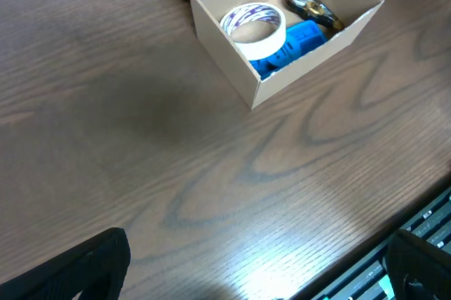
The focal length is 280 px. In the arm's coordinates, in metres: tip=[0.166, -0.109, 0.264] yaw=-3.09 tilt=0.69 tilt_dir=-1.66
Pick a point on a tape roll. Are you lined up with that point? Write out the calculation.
Tape roll: pixel (252, 11)
Spot straight below the gripper: (231, 218)
Gap right in the image ≈ 0.022 m
Gap up in the image ≈ 0.291 m
Image right, in the arm's axes = (cos(yaw), sin(yaw)) = (cos(-3.09), sin(-3.09)) = (-0.999, -0.052)
Image up, in the arm's axes = (-sin(yaw), cos(yaw)) = (0.052, -0.999)
Move = gap right · image right + gap up · image up = 0.022 · (-0.999, -0.052) + 0.291 · (0.052, -0.999) = (-0.007, -0.292) m
Target = tip + move = (0.166, -0.109) + (-0.007, -0.292) = (0.159, -0.401) m
Distance to move = √((-0.007)² + (-0.292)²) = 0.292 m
Lined up (within 0.02 m)? 0.292 ≥ 0.02, so no
